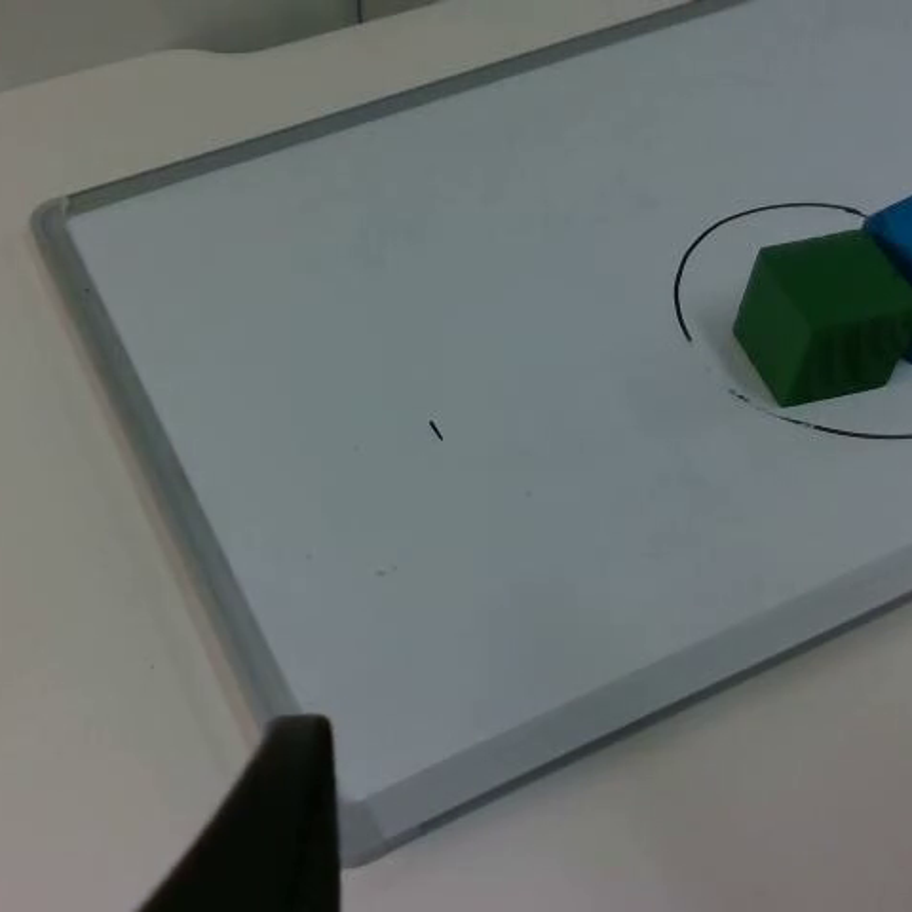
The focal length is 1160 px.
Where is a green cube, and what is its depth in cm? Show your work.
Position in the image: (831, 314)
Edge pixels: (812, 240), (844, 394)
Apparent span = √((844 − 812)² + (394 − 240)²) = 157 px
Physical span ≈ 6.8 cm
Depth = focal length × physical span ÷ apparent span = 1160 × 6.8 ÷ 157 = 50.2 cm
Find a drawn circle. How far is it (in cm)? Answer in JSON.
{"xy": [779, 208], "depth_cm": 59.7}
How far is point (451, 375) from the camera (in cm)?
53.2
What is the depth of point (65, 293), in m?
0.583
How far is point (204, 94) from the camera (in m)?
0.695
